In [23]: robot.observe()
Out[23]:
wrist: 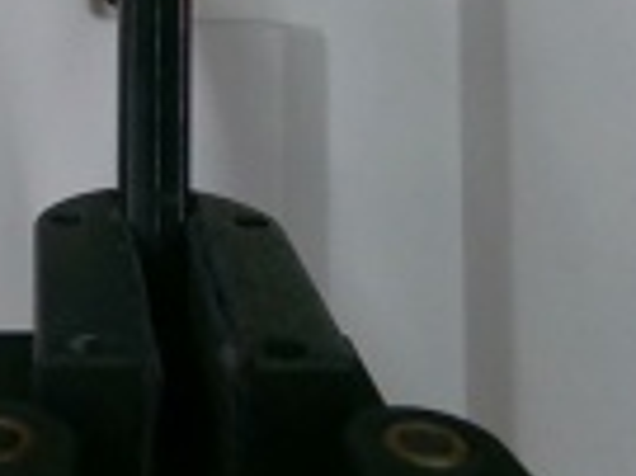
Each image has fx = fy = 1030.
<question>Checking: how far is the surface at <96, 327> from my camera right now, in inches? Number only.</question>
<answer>3.0</answer>
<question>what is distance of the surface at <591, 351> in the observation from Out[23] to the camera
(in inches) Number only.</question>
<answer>5.9</answer>
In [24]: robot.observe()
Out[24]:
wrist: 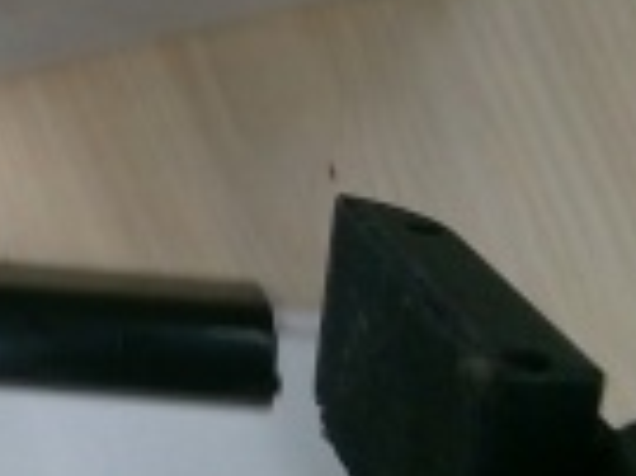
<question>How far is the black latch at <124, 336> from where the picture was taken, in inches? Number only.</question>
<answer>8.7</answer>
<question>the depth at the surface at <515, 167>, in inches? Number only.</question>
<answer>10.8</answer>
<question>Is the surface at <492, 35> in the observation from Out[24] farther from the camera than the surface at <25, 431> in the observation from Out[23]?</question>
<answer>yes</answer>
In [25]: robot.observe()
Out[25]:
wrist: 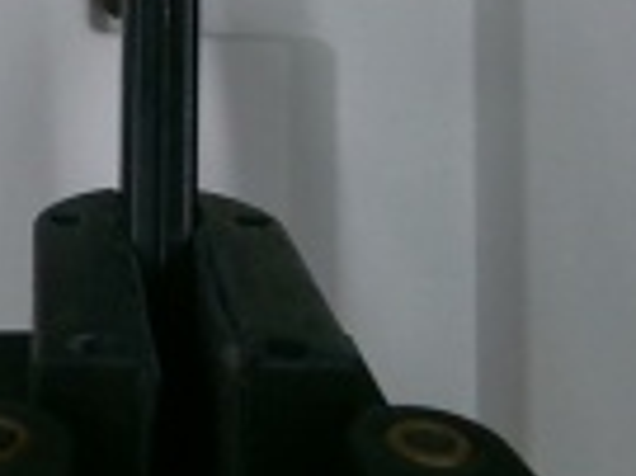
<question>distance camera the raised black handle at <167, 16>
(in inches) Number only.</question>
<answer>3.7</answer>
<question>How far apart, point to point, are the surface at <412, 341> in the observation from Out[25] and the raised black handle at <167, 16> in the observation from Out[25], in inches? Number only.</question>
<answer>3.9</answer>
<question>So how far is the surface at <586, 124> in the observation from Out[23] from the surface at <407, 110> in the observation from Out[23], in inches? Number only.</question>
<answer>0.9</answer>
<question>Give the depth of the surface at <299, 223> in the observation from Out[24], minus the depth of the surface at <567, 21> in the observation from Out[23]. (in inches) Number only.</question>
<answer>4.4</answer>
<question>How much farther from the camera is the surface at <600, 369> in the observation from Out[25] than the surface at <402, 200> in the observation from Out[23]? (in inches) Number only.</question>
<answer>1.5</answer>
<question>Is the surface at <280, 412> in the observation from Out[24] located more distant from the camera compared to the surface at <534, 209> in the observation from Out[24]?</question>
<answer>no</answer>
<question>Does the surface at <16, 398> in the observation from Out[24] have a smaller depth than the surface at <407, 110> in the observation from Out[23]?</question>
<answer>no</answer>
